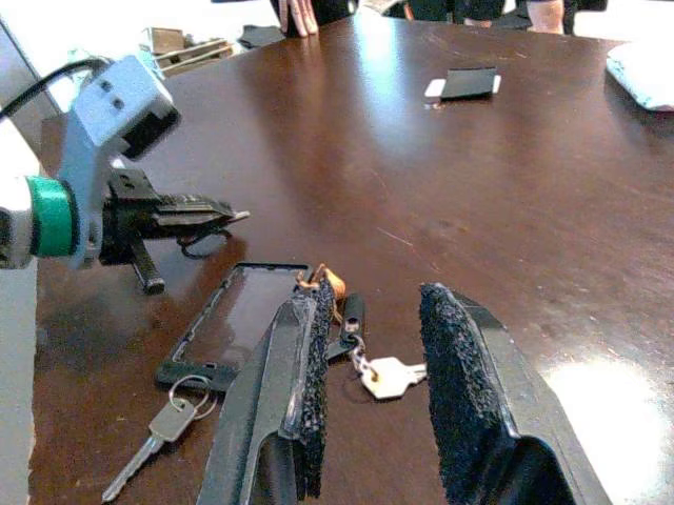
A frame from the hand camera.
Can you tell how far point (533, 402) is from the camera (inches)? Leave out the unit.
2.7
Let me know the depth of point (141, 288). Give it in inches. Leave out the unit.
11.7
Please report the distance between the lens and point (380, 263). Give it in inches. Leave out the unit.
10.6
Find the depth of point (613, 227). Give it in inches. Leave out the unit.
9.9
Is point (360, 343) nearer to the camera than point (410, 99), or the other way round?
point (360, 343)
